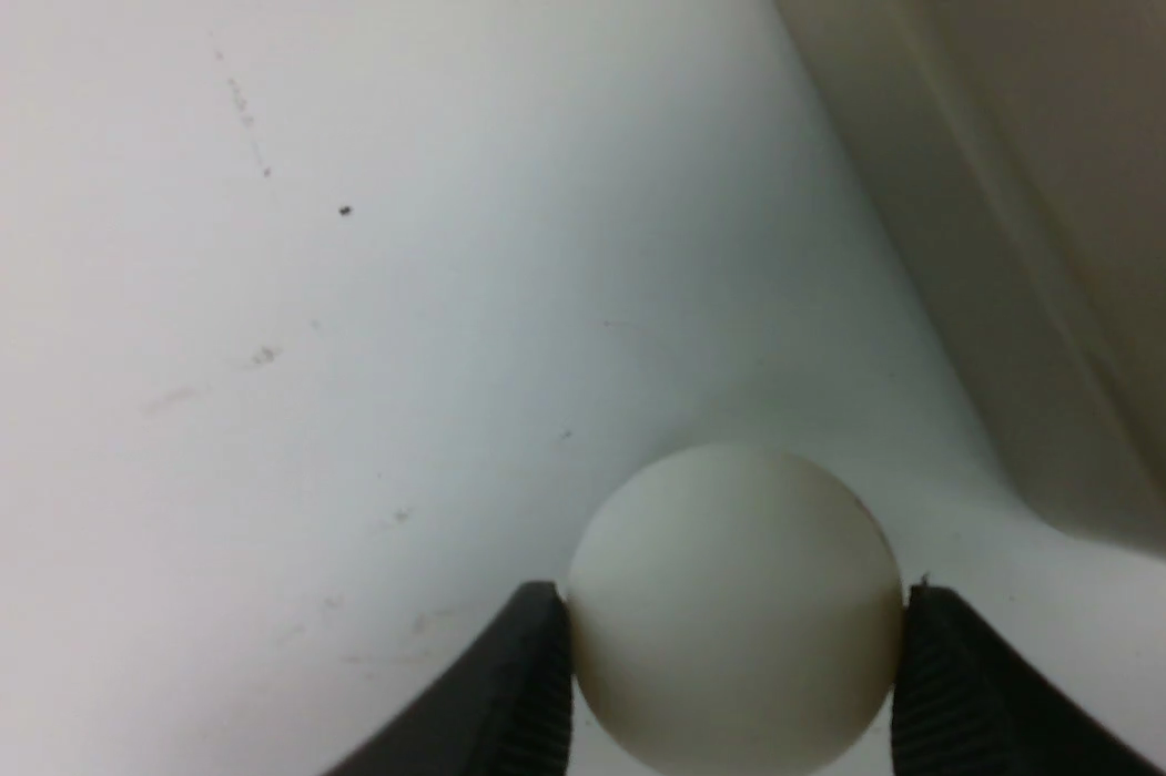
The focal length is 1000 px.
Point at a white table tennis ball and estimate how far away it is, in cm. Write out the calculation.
Pixel: (732, 580)
Edges: (571, 616), (901, 616)
Size in the image = 901 − 571 = 330 px
Actual size ≈ 3.6 cm
Distance = focal length × actual size / size in the image = 1000 × 3.6 / 330 = 10.9 cm
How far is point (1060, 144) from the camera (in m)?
0.063
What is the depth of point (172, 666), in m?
0.128
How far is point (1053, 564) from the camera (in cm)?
14.7
